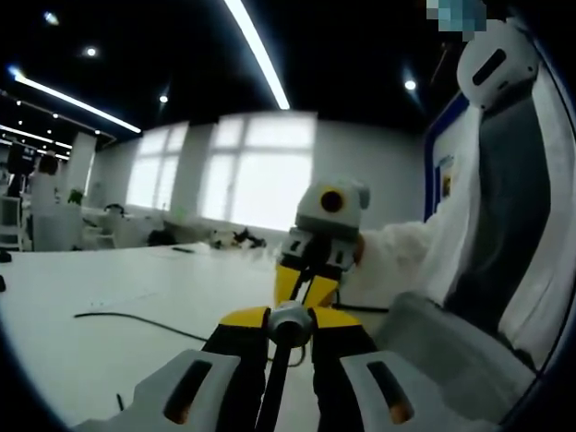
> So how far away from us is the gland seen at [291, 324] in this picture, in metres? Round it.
It's roughly 0.08 m from the lens.
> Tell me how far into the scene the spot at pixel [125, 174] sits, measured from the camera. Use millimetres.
Looks like 3149 mm.
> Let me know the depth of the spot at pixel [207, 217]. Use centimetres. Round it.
Roughly 274 cm from the viewpoint.
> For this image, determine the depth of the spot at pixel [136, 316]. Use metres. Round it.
0.35 m from the camera.
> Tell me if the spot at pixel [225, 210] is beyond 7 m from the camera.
no
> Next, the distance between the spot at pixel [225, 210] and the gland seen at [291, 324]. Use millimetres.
Close to 2760 mm.
